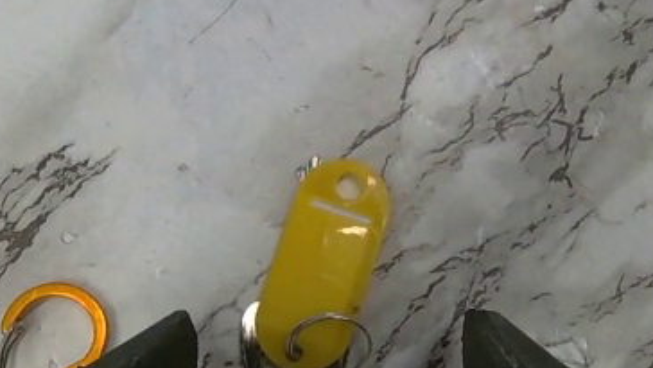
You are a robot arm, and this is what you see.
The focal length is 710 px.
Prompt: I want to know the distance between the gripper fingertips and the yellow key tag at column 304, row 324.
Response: That's about 7 millimetres.

